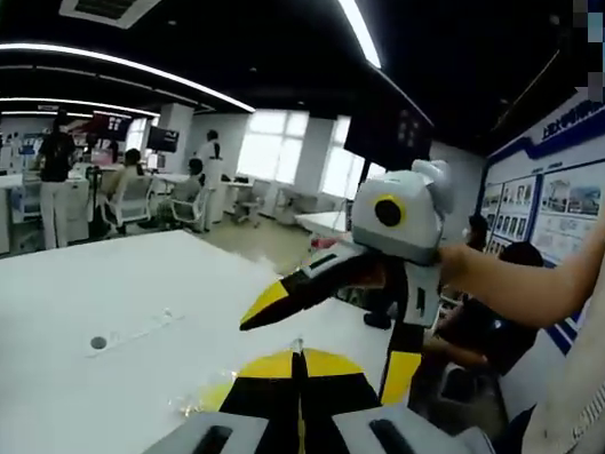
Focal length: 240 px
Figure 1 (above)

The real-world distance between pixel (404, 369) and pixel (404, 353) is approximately 1.2 cm.
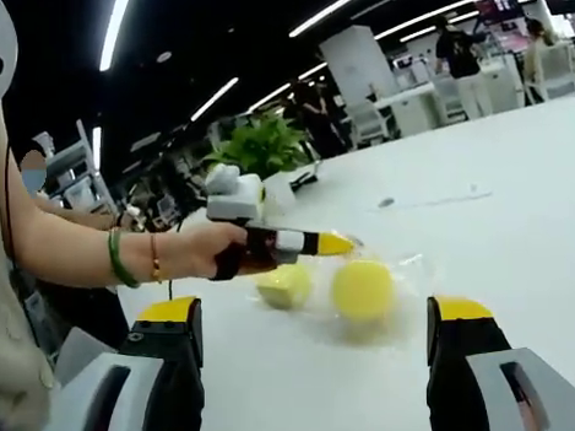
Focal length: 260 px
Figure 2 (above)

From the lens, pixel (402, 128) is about 287.5 cm away.
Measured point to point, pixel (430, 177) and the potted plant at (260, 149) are 52.8 cm apart.
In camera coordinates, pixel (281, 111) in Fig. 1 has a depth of 540.0 cm.
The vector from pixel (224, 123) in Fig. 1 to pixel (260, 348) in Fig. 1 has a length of 639.0 cm.
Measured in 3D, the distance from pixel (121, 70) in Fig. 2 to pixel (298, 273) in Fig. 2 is 357.9 cm.
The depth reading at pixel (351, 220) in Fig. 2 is 59.3 cm.
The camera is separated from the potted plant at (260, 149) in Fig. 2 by 82.5 cm.
